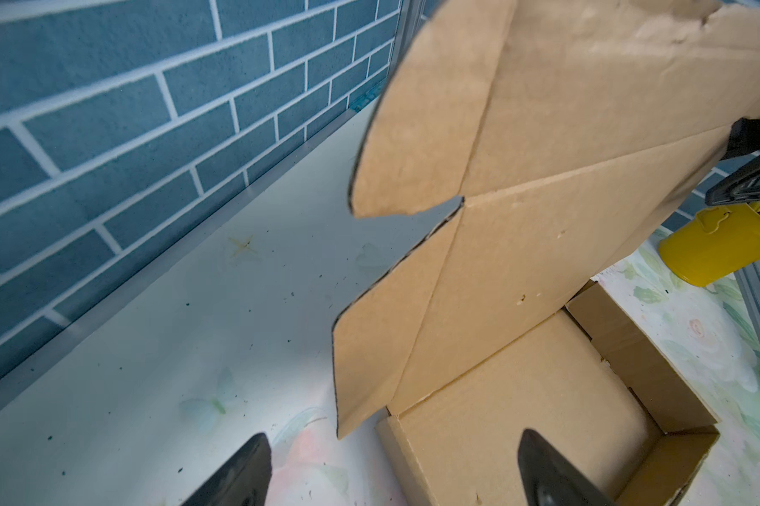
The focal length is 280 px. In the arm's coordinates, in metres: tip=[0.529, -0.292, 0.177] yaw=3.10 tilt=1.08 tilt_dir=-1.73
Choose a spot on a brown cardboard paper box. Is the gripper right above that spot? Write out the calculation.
Brown cardboard paper box: pixel (560, 110)
Where the gripper would land: (344, 472)
Error right in the picture ≈ 0.036 m
Error up in the picture ≈ 0.073 m
Picture right, in the arm's axes = (cos(yaw), sin(yaw)) = (cos(3.10), sin(3.10)) = (-0.999, 0.042)
Picture up, in the arm's axes = (-sin(yaw), cos(yaw)) = (-0.042, -0.999)
Move = error right · picture right + error up · picture up = 0.036 · (-0.999, 0.042) + 0.073 · (-0.042, -0.999) = (-0.039, -0.071) m
New position = tip + move = (0.529, -0.292) + (-0.039, -0.071) = (0.490, -0.363) m
Distance to move = √((-0.039)² + (-0.071)²) = 0.081 m
Lined up (within 0.02 m)? 0.081 ≥ 0.02, so no
